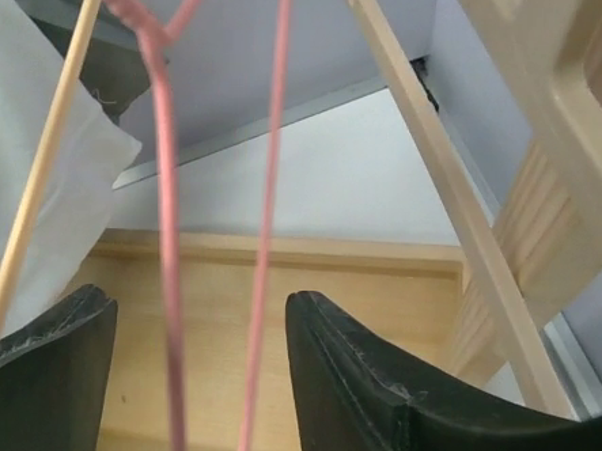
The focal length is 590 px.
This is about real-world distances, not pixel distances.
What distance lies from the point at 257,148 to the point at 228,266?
0.150 meters

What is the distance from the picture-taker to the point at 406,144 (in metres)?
0.666

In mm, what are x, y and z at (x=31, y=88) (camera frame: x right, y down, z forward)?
(-169, -86, 347)

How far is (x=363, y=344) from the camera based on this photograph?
10.3cm

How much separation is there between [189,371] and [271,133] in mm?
279

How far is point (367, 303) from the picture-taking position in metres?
0.590

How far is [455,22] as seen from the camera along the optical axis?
62.0 cm

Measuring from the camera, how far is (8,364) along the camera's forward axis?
0.082 m

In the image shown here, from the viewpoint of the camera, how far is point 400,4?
62.9 centimetres

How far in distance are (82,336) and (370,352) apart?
0.183ft

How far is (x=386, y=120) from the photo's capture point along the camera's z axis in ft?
2.233

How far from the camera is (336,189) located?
65.2 centimetres

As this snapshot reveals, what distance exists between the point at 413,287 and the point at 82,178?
33.4cm

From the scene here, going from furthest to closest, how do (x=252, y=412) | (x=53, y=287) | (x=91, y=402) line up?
(x=252, y=412)
(x=53, y=287)
(x=91, y=402)

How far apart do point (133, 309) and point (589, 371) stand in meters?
0.440

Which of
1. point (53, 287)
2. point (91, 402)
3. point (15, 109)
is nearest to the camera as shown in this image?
point (91, 402)

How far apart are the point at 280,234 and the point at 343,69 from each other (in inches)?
8.03

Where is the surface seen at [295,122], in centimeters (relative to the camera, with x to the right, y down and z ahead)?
(-0.9, -12.0, 69.2)

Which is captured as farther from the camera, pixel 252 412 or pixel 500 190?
pixel 500 190

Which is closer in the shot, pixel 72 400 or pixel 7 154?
pixel 72 400

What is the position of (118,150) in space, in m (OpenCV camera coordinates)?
(-0.146, -0.061, 0.453)

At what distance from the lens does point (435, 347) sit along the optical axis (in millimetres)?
565

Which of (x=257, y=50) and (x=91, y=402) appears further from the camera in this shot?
(x=257, y=50)
